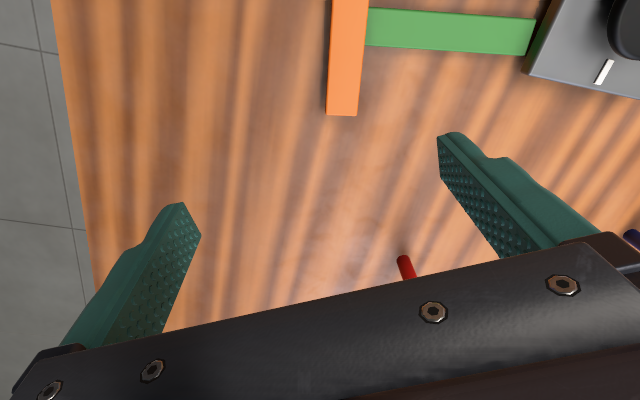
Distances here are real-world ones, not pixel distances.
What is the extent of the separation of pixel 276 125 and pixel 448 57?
16.1 cm

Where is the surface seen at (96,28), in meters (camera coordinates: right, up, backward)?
(-0.178, 0.137, -0.277)

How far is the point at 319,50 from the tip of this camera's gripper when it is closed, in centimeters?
18.4

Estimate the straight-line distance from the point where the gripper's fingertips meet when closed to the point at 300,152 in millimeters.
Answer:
188

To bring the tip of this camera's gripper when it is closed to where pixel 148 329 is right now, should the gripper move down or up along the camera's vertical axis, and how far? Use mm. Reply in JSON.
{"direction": "down", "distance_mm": 45}

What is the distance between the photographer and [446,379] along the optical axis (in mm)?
49

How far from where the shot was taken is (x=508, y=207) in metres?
0.094

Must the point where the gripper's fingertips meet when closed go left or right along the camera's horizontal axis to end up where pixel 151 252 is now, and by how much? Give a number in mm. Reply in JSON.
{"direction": "left", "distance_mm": 56}

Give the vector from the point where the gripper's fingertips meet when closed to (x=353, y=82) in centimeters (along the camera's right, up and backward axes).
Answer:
(3.2, 9.3, -13.5)

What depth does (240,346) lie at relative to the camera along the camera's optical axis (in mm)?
62

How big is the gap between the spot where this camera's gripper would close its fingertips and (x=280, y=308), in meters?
0.089

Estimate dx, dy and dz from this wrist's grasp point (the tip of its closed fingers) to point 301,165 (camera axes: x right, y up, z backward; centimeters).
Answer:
(-1.4, 2.9, -19.0)

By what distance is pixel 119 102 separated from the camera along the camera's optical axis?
1.003ft

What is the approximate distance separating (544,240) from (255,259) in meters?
0.346

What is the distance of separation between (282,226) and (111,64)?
213mm

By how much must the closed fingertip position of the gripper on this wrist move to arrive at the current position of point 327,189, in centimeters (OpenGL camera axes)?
(1.2, 0.6, -20.4)

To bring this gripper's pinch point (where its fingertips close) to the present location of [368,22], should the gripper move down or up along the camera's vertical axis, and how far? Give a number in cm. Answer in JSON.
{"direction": "up", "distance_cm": 13.5}

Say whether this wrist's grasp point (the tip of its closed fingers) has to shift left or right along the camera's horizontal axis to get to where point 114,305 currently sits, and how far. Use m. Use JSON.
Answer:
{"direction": "left", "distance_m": 0.057}

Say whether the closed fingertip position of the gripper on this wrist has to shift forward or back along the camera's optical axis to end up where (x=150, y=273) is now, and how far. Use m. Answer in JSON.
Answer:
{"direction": "back", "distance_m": 0.035}

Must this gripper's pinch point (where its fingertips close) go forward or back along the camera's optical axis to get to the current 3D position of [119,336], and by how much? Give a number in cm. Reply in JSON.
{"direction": "back", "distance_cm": 5.6}
